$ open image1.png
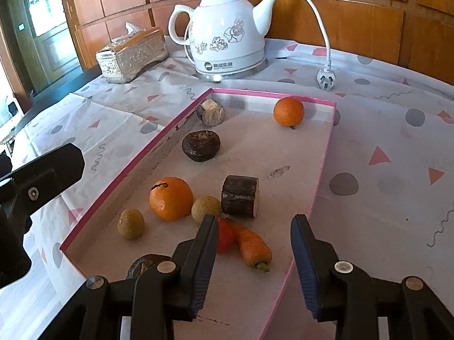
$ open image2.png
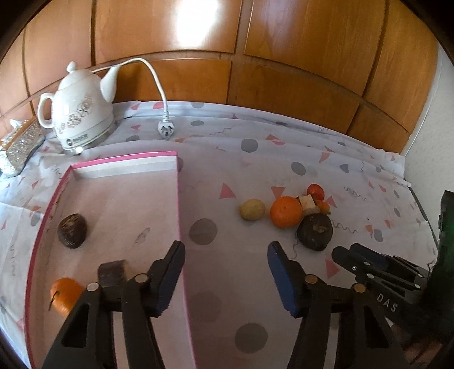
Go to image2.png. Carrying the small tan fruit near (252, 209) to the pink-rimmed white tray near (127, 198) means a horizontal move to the left in the frame.
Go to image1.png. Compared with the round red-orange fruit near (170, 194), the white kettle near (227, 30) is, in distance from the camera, farther.
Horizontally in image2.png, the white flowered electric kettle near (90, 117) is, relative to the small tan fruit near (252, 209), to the left.
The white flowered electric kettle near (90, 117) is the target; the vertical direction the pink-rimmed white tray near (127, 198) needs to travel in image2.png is up.
